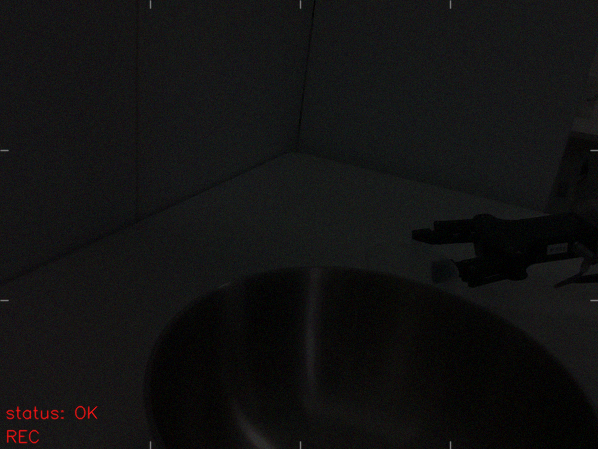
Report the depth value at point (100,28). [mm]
508
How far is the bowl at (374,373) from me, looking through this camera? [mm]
386
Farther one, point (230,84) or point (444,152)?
point (444,152)
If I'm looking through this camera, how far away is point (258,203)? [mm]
716
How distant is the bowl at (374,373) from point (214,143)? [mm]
429
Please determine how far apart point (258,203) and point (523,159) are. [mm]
384
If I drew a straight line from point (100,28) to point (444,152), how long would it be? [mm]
529
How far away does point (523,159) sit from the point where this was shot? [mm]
806
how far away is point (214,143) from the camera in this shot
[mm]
728
